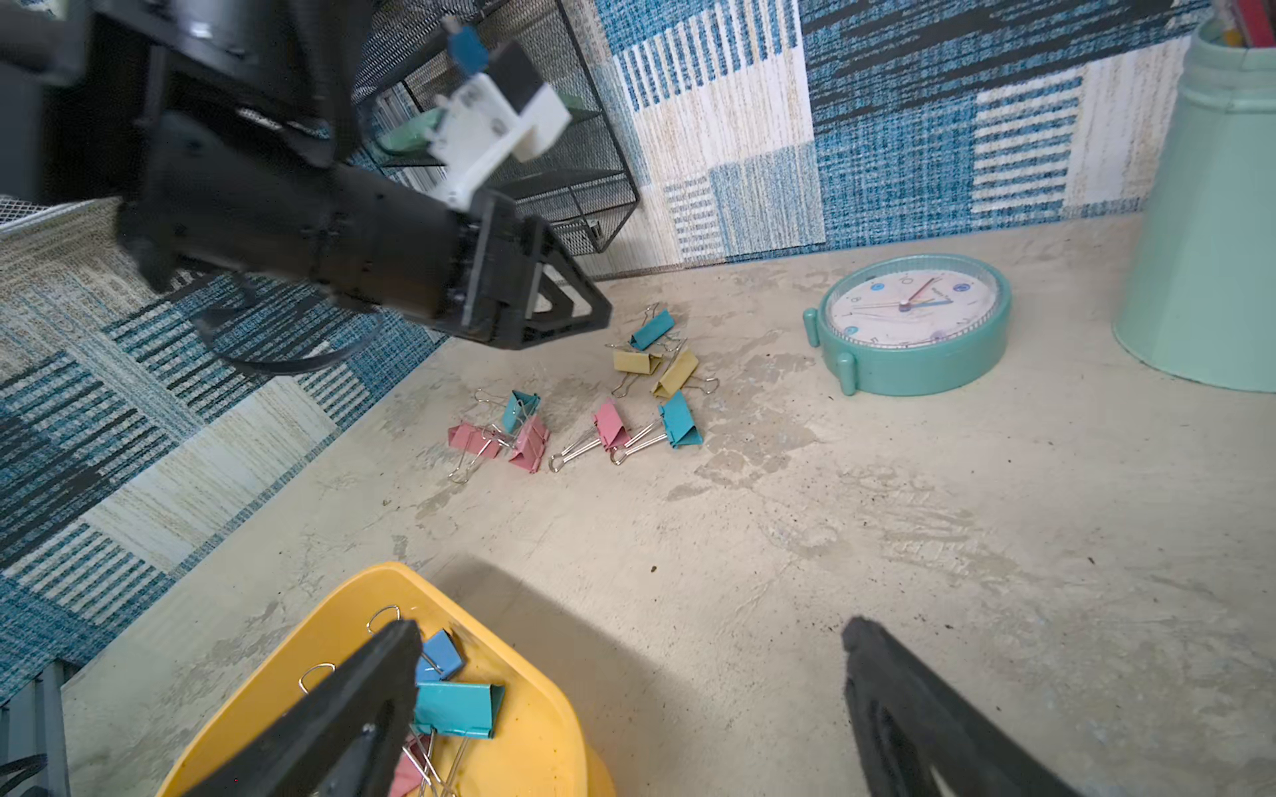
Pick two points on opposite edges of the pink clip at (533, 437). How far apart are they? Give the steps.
Real size ≈ 4.9 cm
Edge pixels: (522, 468), (540, 419)
Size in pixels = √((540 - 522)² + (468 - 419)²) = 52 px
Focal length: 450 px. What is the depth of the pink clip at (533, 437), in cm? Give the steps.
Distance from the camera = focal length × real size / size in pixels = 450 × 4.9 / 52 = 42.4 cm
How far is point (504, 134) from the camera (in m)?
0.240
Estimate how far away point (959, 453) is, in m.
0.280
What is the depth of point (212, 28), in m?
0.153
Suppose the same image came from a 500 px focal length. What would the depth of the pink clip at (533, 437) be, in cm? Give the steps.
Distance from the camera = focal length × real size / size in pixels = 500 × 4.9 / 52 = 47.1 cm
